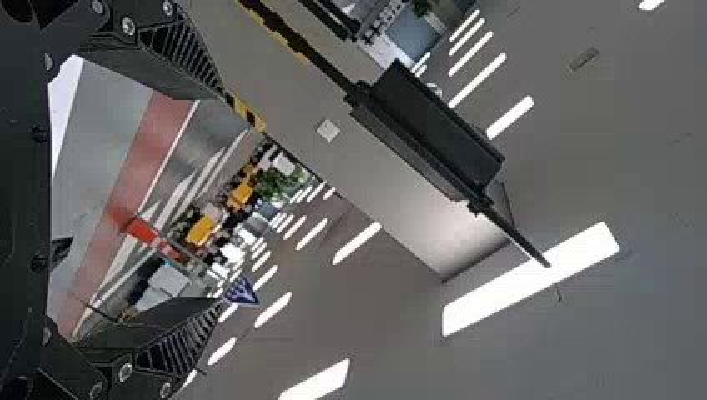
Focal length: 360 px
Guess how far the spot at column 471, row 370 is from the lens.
211.9 cm.
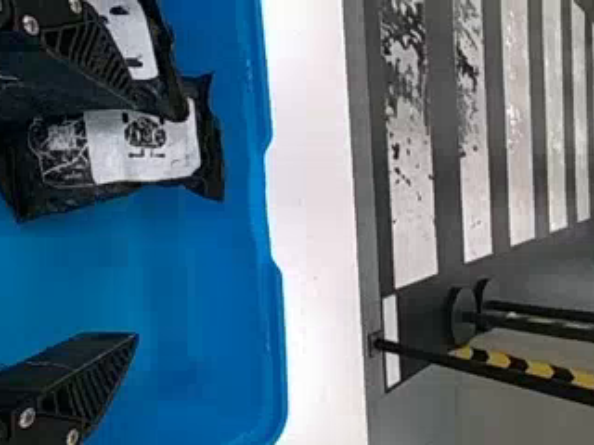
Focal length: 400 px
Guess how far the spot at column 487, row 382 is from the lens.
216.0 cm.
